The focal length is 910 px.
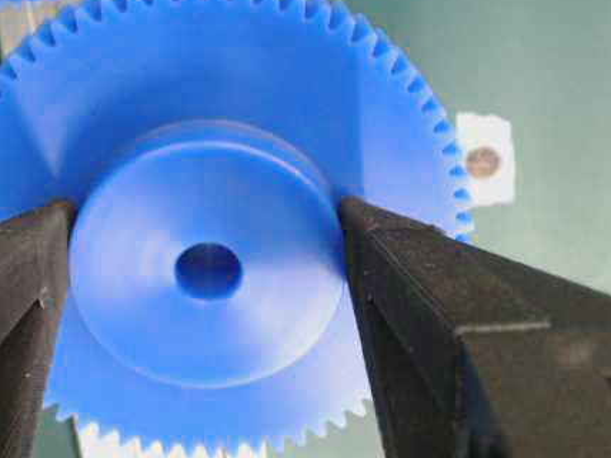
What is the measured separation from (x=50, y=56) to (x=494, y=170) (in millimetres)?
188

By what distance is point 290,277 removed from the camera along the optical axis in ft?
0.525

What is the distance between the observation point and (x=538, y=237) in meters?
0.319

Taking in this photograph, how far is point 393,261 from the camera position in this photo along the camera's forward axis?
0.130 meters

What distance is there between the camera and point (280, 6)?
0.510 ft

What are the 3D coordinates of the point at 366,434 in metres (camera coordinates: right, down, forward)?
(0.022, 0.077, 0.348)

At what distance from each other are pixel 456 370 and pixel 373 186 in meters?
0.068

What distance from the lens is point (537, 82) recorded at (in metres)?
0.296

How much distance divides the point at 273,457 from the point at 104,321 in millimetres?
203

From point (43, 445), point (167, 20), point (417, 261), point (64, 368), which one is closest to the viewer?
point (417, 261)

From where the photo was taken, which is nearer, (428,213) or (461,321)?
(461,321)

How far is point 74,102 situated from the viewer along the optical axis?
15.8 centimetres

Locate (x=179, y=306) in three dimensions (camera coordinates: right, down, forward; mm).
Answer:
(-23, 14, 162)

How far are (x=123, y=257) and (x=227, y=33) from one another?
0.140ft

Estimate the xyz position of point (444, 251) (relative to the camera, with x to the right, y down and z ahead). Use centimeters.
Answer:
(2.0, 0.3, 13.0)

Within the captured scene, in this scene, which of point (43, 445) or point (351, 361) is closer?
point (351, 361)

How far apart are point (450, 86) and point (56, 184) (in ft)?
0.539

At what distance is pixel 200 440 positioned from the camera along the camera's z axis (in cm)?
18.8

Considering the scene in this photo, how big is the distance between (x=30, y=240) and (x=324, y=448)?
232mm

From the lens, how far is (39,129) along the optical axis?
16.0 centimetres

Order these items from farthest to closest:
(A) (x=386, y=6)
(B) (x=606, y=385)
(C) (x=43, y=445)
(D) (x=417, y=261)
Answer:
(C) (x=43, y=445), (A) (x=386, y=6), (D) (x=417, y=261), (B) (x=606, y=385)

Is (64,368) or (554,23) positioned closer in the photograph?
(64,368)

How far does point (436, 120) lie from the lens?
6.48 inches
